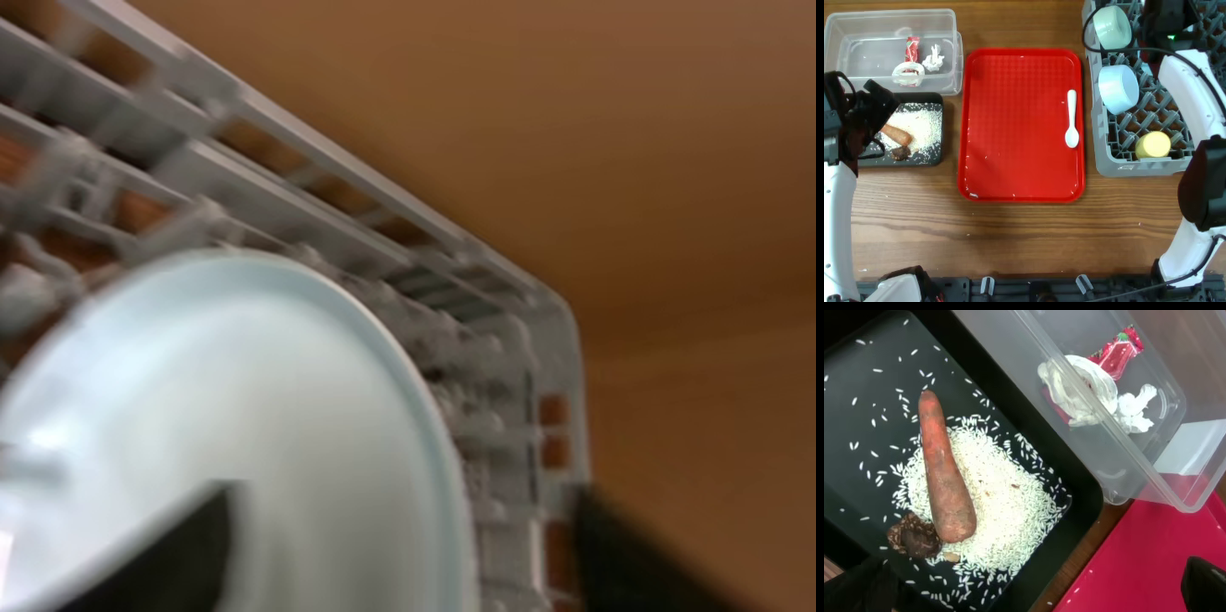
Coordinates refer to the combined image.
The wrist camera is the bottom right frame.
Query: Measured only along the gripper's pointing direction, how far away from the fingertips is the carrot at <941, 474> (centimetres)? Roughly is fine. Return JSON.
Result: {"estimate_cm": 14}
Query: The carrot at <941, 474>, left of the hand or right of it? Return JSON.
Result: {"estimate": "left"}
